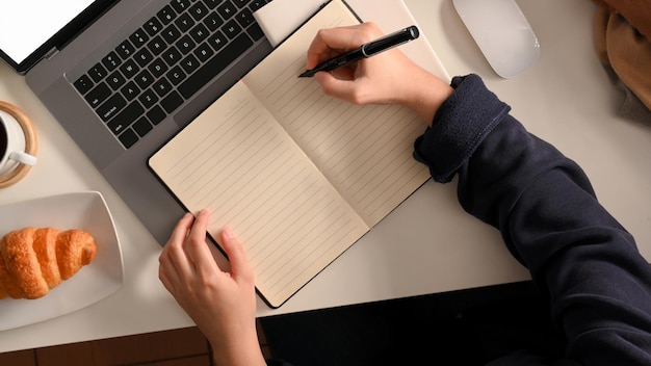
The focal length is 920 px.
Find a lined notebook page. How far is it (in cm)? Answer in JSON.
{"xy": [258, 191], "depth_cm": 98.7}
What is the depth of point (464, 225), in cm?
101.7
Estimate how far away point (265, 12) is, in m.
0.99
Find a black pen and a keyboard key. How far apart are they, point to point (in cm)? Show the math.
Black pen: pixel (366, 50), depth ≈ 90.8 cm
Keyboard key: pixel (214, 66), depth ≈ 99.6 cm
Difference in the image plane ≈ 16.1 cm
Depth difference = 99.6 − 90.8 = 8.8 cm
Total distance = √(difference in the image plane² + depth difference²) = √(16.1² + 8.8²) = 18.3 cm
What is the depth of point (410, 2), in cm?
102.5
